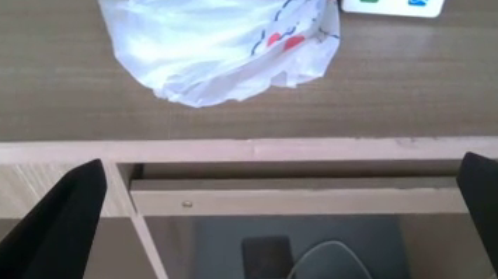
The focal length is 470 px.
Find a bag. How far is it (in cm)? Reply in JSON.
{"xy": [211, 45], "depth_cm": 31.9}
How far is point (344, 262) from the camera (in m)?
0.98
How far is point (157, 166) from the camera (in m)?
0.43
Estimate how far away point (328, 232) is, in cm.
101.6
